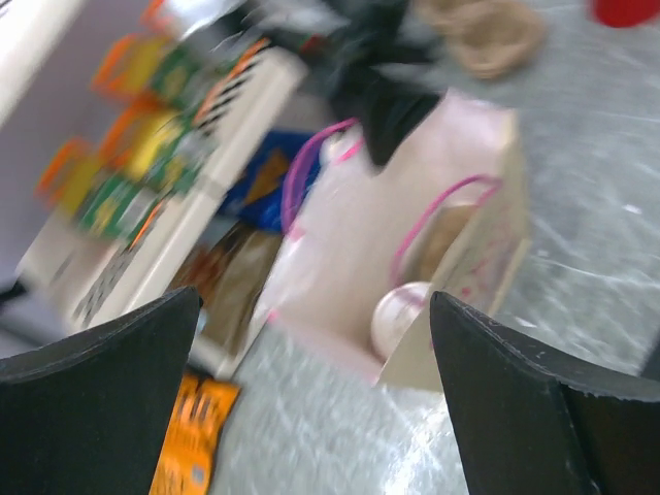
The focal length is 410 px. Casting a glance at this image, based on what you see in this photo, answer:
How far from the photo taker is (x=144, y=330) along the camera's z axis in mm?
108

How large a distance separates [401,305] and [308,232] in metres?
0.124

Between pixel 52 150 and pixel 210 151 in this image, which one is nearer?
pixel 210 151

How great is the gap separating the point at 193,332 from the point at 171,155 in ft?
1.053

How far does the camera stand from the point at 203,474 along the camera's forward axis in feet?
1.855

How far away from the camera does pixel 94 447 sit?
0.280ft

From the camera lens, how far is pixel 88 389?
83 mm

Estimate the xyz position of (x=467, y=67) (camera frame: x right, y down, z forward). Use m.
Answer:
(0.191, -0.251, 0.552)

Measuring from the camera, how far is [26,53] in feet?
0.914

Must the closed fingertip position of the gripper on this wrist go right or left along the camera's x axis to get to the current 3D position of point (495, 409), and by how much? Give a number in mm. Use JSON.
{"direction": "right", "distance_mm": 44}

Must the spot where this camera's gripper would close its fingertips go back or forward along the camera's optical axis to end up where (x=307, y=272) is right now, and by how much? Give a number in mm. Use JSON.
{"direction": "forward", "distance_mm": 190}

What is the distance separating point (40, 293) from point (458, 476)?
563 millimetres

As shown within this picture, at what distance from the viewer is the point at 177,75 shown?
1.481ft

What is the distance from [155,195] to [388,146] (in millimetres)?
291

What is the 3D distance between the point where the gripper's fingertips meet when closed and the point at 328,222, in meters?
0.200

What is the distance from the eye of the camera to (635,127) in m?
0.485

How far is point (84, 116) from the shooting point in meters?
0.577

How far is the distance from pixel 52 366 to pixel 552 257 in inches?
20.30

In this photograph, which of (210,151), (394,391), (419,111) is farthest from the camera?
(394,391)

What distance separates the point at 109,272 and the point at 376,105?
0.375m

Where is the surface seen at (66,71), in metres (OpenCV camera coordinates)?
(-0.361, -0.246, 0.549)

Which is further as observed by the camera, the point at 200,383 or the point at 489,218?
the point at 200,383

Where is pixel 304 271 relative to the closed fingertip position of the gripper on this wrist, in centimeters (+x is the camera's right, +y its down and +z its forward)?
(-1.4, 0.0, 18.8)

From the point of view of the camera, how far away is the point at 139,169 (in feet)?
1.402

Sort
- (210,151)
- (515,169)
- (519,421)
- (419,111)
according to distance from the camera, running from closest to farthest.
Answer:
(519,421) < (419,111) < (515,169) < (210,151)

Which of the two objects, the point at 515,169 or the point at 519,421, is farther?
the point at 515,169

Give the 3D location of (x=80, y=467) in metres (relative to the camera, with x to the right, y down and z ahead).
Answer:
(-0.050, 0.044, 0.081)
